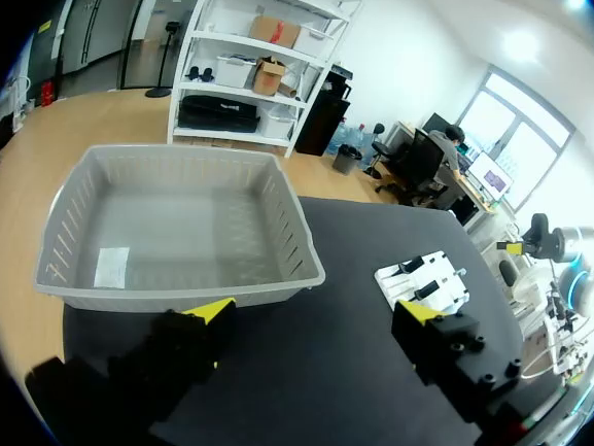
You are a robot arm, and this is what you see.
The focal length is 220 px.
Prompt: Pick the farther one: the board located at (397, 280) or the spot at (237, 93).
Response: Farther: the spot at (237, 93)

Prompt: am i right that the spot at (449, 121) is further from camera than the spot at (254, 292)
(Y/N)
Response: Y

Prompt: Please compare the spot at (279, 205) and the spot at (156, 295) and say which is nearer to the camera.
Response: The spot at (156, 295) is the nearer one.

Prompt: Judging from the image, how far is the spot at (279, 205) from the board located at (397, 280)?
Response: About 25.3 cm apart.

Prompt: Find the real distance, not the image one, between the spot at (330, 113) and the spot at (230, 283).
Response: About 202.5 cm apart.

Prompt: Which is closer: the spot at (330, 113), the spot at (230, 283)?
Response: I'd say the spot at (230, 283).

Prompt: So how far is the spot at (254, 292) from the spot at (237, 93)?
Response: Straight line: 166.0 cm.

